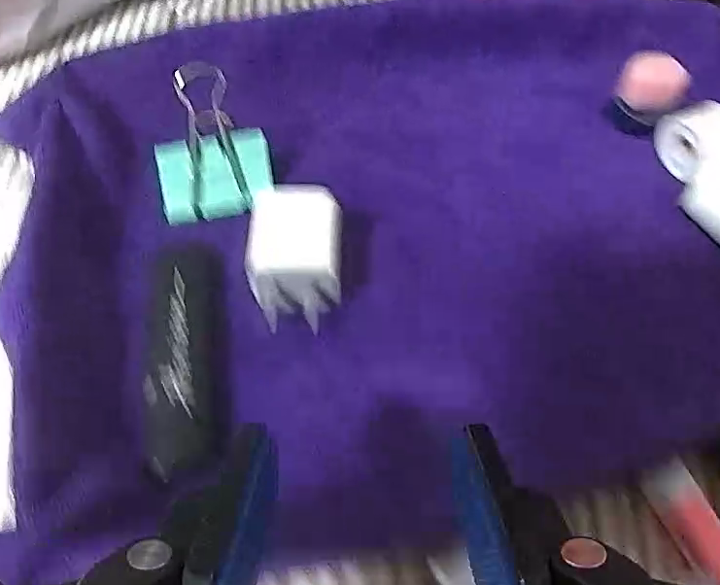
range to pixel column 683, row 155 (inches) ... 9
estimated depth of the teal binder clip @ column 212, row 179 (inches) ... 8
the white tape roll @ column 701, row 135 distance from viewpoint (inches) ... 9
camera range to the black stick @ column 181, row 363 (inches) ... 7
